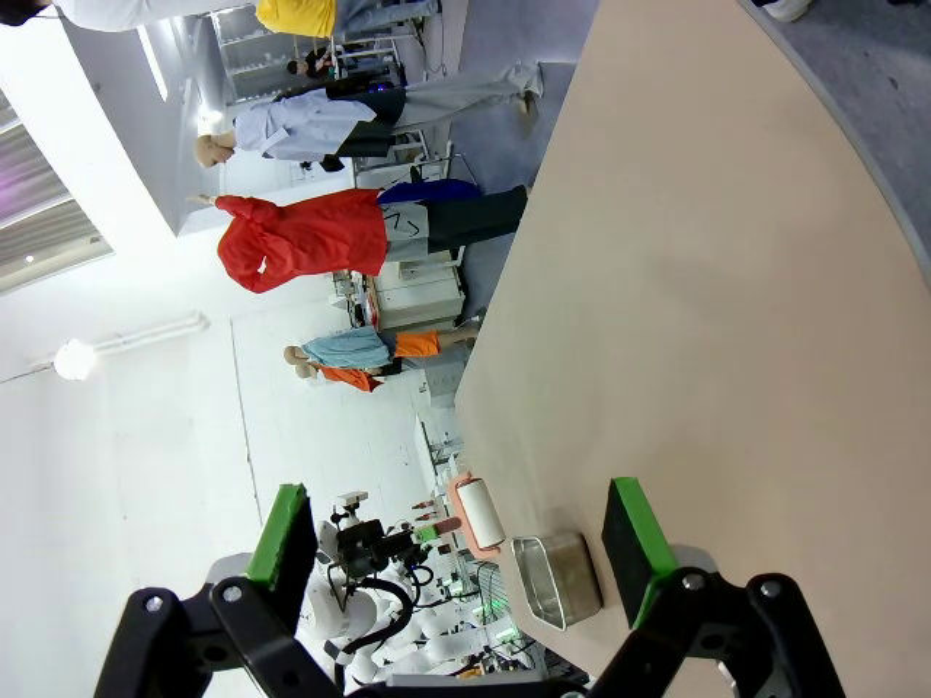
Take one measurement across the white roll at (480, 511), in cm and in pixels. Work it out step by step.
True size: about 10.2 cm
Edges: (469, 483), (493, 544)
Apparent size = sqrt((493 - 469)^2 + (544 - 483)^2) = 66 px
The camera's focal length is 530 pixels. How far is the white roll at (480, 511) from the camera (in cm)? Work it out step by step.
Distance from the camera = focal length * true size / apparent size = 530 * 10.2 / 66 = 81.9 cm
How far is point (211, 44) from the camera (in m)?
4.103
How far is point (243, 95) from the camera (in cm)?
474.7
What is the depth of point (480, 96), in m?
2.165
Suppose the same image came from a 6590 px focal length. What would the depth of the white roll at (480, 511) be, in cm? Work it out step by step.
Distance from the camera = focal length * true size / apparent size = 6590 * 10.2 / 66 = 1018.5 cm
